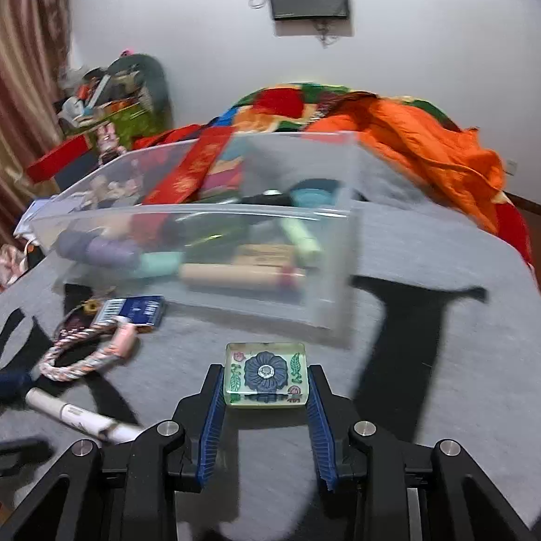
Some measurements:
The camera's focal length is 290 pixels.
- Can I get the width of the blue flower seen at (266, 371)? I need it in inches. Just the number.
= 0.7
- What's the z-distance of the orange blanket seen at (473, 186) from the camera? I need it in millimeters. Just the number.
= 305
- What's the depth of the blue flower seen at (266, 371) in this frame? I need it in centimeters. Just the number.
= 11.5
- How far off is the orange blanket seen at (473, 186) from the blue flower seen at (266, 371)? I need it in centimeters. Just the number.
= 40.6
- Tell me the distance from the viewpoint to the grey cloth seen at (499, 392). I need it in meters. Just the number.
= 0.113
